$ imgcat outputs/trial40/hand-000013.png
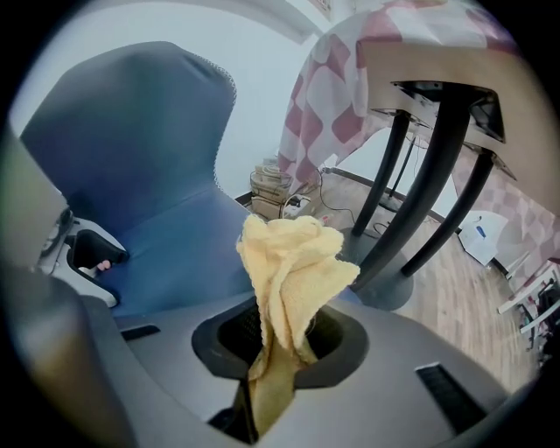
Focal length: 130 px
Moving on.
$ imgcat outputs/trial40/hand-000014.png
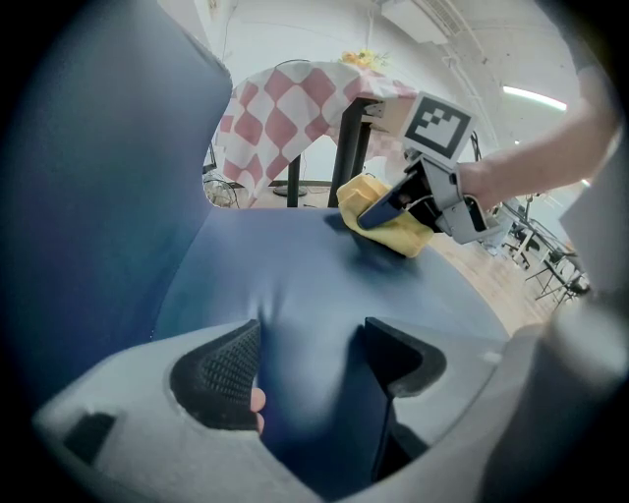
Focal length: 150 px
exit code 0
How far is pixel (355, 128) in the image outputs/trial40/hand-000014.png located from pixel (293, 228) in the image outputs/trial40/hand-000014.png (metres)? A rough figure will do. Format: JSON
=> {"value_m": 0.53}
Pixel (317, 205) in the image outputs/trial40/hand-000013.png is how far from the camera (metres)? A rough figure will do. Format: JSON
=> {"value_m": 1.01}
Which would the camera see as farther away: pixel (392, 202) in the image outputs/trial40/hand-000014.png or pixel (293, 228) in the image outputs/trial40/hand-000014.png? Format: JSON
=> {"value": "pixel (293, 228) in the image outputs/trial40/hand-000014.png"}
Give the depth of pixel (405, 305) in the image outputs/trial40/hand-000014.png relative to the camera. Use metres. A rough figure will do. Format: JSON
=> {"value_m": 0.14}
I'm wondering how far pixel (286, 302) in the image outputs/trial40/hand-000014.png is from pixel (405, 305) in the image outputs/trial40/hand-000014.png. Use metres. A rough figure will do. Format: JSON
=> {"value_m": 0.12}
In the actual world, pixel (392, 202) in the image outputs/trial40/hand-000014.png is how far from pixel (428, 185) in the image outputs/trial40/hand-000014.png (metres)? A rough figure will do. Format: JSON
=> {"value_m": 0.05}
